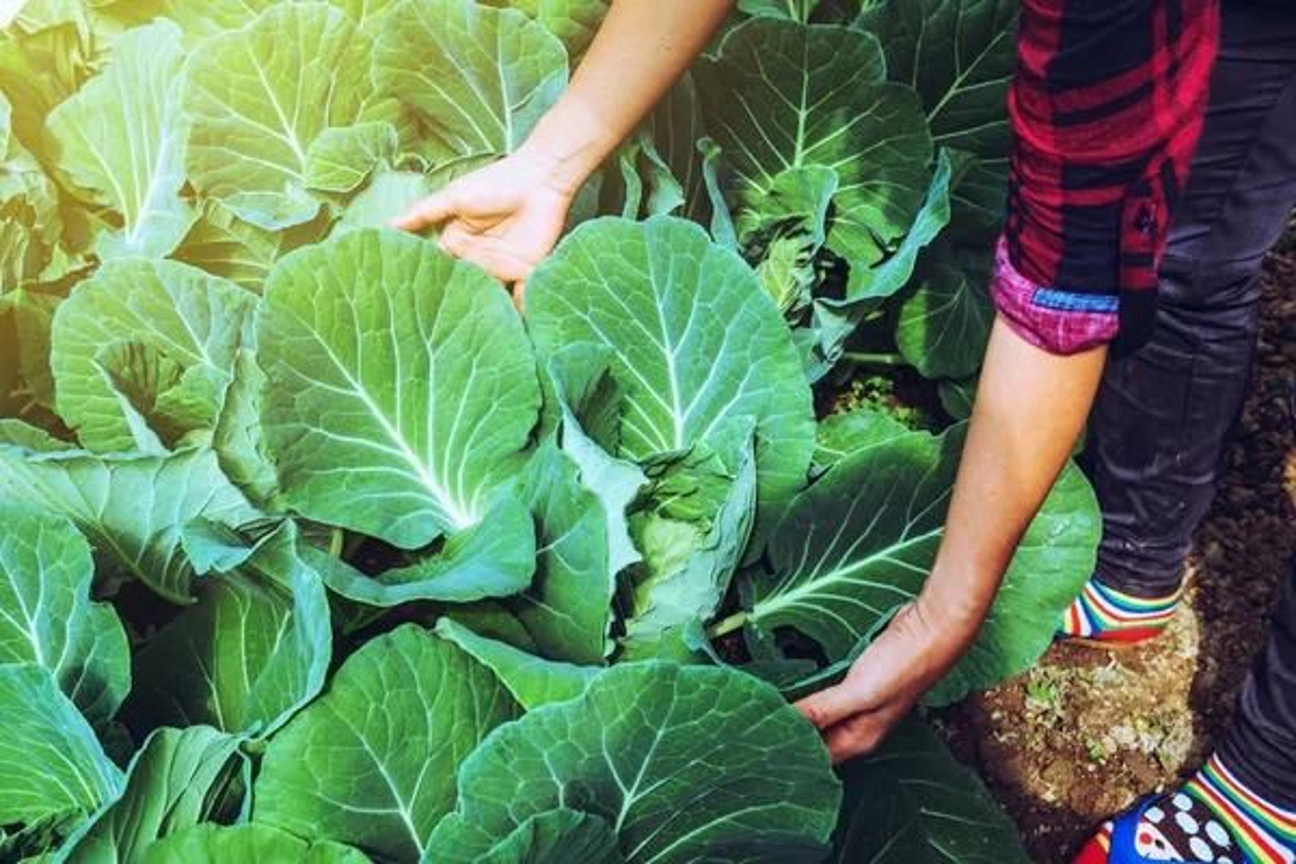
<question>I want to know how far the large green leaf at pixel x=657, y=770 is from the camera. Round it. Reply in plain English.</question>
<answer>The large green leaf at pixel x=657, y=770 sits 160 centimeters from the camera.</answer>
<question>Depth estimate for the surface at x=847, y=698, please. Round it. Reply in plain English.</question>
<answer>Measured from the camera, the surface at x=847, y=698 is 167 centimeters away.</answer>
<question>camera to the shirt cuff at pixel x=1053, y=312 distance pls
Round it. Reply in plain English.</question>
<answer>The shirt cuff at pixel x=1053, y=312 has a depth from the camera of 143 centimeters.</answer>
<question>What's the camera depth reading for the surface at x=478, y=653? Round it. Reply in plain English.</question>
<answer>Looking through the camera, the surface at x=478, y=653 is about 166 centimeters away.</answer>
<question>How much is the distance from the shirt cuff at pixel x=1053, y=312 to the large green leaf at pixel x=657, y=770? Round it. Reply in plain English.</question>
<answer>In the real scene, the shirt cuff at pixel x=1053, y=312 and the large green leaf at pixel x=657, y=770 are separated by 55 centimeters, point to point.</answer>
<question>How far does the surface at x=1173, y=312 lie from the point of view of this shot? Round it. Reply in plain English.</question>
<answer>From the look of it, the surface at x=1173, y=312 is 205 centimeters from the camera.</answer>
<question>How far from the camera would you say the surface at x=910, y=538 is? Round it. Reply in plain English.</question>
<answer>Measured from the camera, the surface at x=910, y=538 is 193 centimeters away.</answer>
